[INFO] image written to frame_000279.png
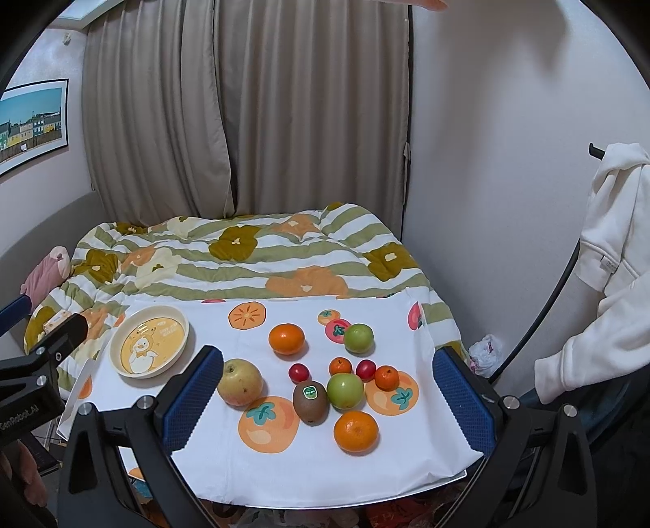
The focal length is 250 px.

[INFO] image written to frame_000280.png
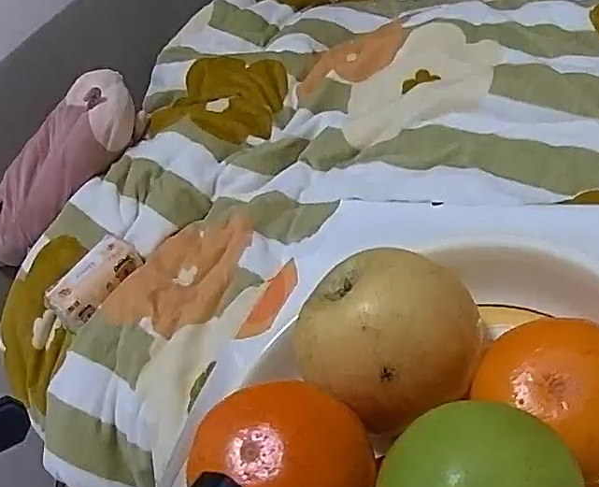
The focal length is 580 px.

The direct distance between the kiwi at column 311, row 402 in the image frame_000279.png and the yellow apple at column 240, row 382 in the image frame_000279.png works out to 10.2 cm.
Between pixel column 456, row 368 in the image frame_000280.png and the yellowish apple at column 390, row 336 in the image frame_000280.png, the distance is 2.7 cm.
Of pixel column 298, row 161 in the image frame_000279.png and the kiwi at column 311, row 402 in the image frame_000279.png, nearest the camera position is the kiwi at column 311, row 402 in the image frame_000279.png.
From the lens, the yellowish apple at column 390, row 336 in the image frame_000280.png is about 18.7 cm away.
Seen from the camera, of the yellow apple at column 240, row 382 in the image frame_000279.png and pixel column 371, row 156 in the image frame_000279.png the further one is pixel column 371, row 156 in the image frame_000279.png.
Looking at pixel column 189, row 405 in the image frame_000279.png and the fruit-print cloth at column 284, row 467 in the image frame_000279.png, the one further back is the fruit-print cloth at column 284, row 467 in the image frame_000279.png.
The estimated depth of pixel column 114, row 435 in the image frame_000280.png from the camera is 69.3 cm.
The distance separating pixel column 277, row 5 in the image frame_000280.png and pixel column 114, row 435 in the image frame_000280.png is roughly 95.8 cm.
